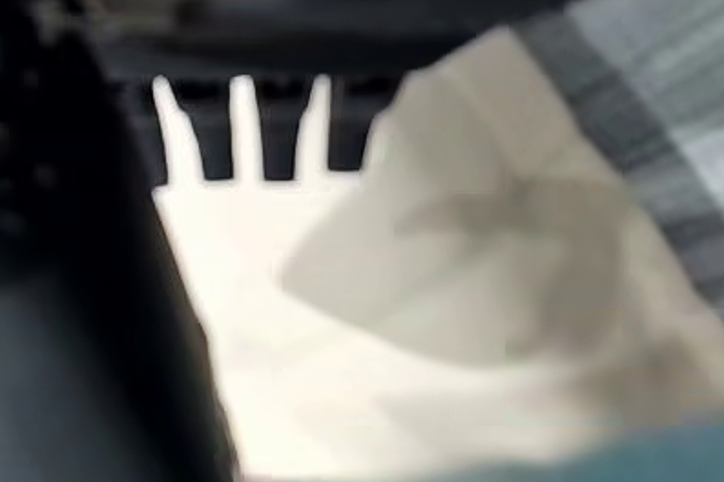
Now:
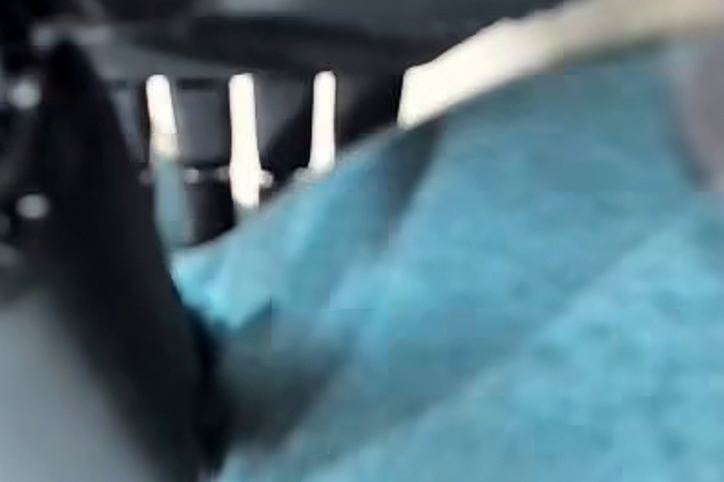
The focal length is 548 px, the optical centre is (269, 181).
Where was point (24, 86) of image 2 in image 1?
moved
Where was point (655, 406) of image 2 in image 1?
out of view
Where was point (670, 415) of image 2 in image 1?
out of view
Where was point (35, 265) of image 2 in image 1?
on the gripper
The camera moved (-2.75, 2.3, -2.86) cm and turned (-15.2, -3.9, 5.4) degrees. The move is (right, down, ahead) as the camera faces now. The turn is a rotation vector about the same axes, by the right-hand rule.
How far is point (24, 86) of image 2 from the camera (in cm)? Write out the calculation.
Same point in image 1: it moved, so can't triangulate
Depth ≈ 6.3 cm
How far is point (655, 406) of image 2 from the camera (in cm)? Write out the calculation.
Same point in image 1: out of view, so can't triangulate
Depth ≈ 6.5 cm
